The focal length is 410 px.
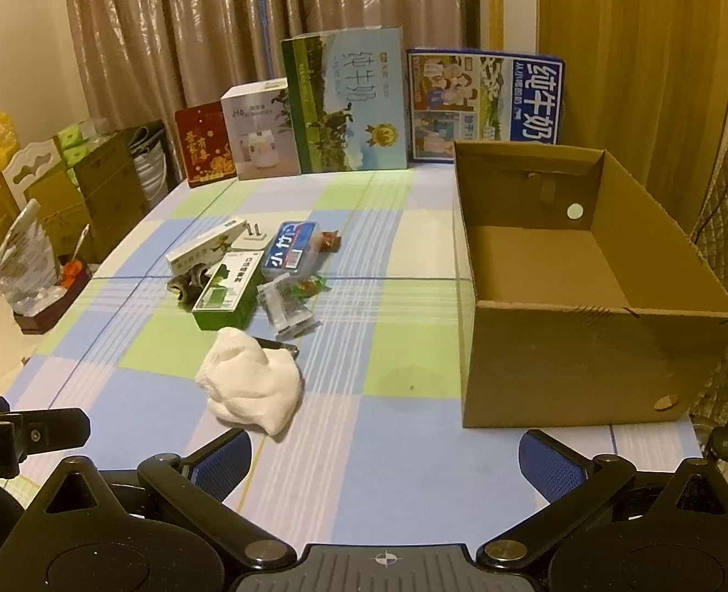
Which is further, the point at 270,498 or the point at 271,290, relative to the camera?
the point at 271,290

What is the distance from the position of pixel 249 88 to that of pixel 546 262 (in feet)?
1.973

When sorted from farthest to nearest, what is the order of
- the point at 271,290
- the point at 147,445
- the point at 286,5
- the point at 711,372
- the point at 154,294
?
the point at 286,5 → the point at 154,294 → the point at 271,290 → the point at 147,445 → the point at 711,372

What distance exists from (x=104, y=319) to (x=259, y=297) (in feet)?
0.806

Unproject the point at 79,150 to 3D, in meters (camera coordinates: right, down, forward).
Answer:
(-1.085, -0.580, 1.215)

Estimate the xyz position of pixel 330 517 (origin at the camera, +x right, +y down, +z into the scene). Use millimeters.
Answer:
(-26, 158, 263)

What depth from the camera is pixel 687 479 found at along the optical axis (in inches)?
2.35

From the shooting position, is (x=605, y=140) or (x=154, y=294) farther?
(x=605, y=140)

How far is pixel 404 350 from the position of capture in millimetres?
390

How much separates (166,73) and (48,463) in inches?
64.81

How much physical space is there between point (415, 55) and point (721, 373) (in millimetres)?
844

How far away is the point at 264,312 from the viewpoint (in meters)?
0.458

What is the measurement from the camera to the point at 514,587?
0.044 metres

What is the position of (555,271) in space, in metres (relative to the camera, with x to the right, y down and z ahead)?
(0.233, -0.033, 0.462)

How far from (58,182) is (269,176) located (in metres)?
0.847

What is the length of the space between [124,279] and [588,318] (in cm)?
60.4

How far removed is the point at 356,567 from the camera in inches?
1.99

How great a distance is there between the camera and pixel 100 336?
1.493 feet

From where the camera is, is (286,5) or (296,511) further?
(286,5)

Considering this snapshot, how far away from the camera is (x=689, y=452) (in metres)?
0.250

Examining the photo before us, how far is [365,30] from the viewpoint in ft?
1.867

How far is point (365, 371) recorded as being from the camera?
0.373m

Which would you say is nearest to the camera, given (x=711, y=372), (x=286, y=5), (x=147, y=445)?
(x=711, y=372)
